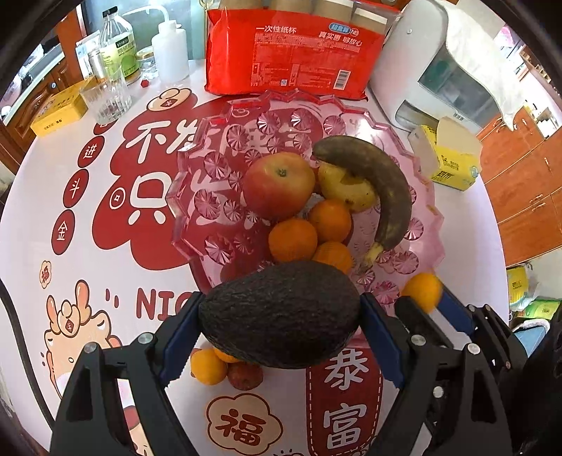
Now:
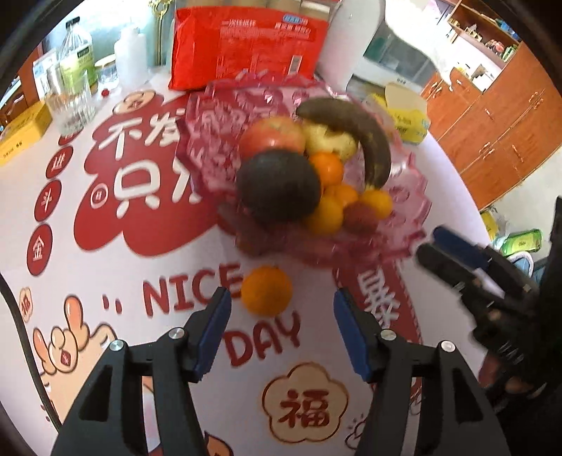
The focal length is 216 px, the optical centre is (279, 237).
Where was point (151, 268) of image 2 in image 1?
[146, 279]
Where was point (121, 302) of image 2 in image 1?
[119, 299]
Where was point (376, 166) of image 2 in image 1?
[390, 226]
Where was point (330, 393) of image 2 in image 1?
[267, 424]
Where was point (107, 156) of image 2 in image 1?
[131, 157]
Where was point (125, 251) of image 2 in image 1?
[129, 257]
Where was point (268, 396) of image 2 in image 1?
[212, 407]
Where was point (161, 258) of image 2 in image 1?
[156, 273]
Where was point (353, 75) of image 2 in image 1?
[405, 101]
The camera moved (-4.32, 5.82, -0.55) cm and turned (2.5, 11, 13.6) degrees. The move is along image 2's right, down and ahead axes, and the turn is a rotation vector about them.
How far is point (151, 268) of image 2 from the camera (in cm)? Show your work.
Match in image 1: (146, 279)
Lens distortion: too large to triangulate
Estimated depth ≈ 16.4 cm
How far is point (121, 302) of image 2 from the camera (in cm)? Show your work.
Match in image 1: (119, 299)
Lens distortion: too large to triangulate
Estimated depth ≈ 14.4 cm
